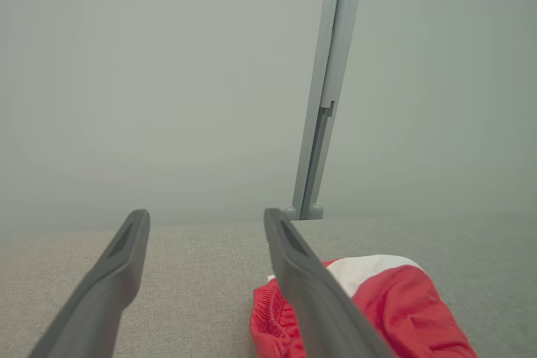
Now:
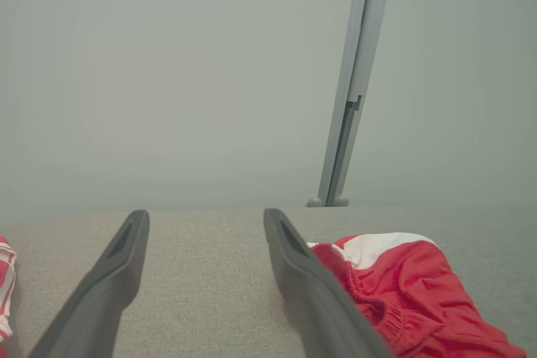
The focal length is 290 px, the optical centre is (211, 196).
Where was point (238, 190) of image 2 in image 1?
[209, 201]
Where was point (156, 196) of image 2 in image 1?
[120, 209]
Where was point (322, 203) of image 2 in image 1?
[296, 213]
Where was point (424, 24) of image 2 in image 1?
[396, 28]
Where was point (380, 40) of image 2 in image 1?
[353, 43]
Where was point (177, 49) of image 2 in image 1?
[138, 49]
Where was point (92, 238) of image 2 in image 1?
[28, 267]
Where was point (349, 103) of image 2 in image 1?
[322, 108]
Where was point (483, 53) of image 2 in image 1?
[455, 59]
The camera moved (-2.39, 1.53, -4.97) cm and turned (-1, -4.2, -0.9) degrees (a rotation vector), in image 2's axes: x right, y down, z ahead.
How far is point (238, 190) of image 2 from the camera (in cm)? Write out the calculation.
In image 1: (209, 201)
Lens distortion: small
Without the rotation = (209, 201) rotated by (1, 4.2, 0.9) degrees = (230, 196)
Disparity in x = 230 - 238 = -8 px, too small to triangulate
Estimated depth ≈ 75.9 cm
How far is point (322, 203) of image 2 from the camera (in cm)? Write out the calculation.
In image 1: (296, 213)
Lens distortion: small
Without the rotation = (296, 213) rotated by (1, 4.2, 0.9) degrees = (319, 210)
Disparity in y = 210 - 203 = 7 px, too small to triangulate
Estimated depth ≈ 79.1 cm
